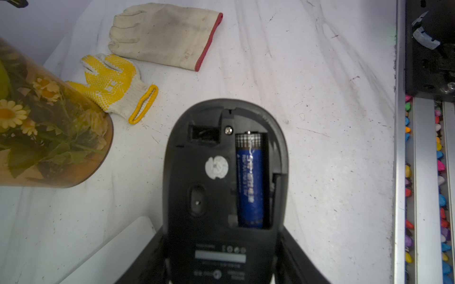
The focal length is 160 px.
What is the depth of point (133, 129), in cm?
27.8
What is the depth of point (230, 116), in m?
0.075
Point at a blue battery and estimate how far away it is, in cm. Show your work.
Pixel: (248, 141)
Edges: (237, 180), (262, 180)
Size in the image = 262 - 237 = 25 px
Actual size ≈ 1.2 cm
Distance = focal length * actual size / size in the image = 160 * 1.2 / 25 = 7.7 cm
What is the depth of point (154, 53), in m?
0.318
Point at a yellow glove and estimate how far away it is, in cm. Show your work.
Pixel: (114, 88)
Edges: (99, 105), (131, 62)
Size in the image = sqrt((131 - 99)^2 + (105 - 62)^2) = 54 px
Actual size ≈ 10.0 cm
Distance = focal length * actual size / size in the image = 160 * 10.0 / 54 = 29.6 cm
